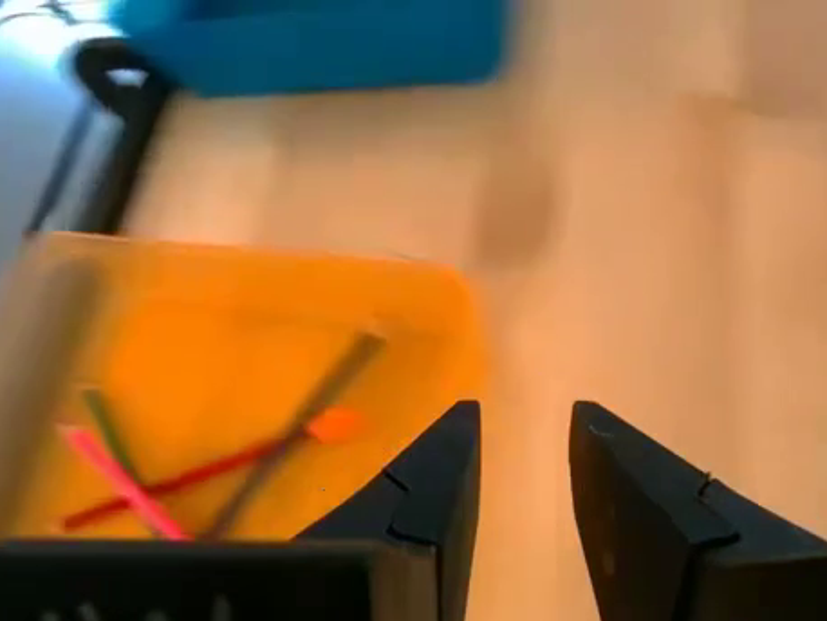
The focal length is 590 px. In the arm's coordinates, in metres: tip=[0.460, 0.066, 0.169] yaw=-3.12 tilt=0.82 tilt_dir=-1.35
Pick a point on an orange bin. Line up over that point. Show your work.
Orange bin: pixel (253, 343)
Spot straight below the gripper: (579, 536)
Error right in the image ≈ -0.175 m
Error up in the image ≈ 0.108 m
Image right, in the arm's axes = (cos(yaw), sin(yaw)) = (cos(-3.12), sin(-3.12)) = (-1.000, -0.022)
Image up, in the arm's axes = (-sin(yaw), cos(yaw)) = (0.022, -1.000)
Move = error right × image right + error up × image up = -0.175 × (-1.000, -0.022) + 0.108 × (0.022, -1.000) = (0.177, -0.104) m
New position = tip + move = (0.460, 0.066) + (0.177, -0.104) = (0.637, -0.038) m
Distance to move = √(0.177² + (-0.104)²) = 0.205 m
Already lined up (within 0.02 m)? 0.205 ≥ 0.02, so no
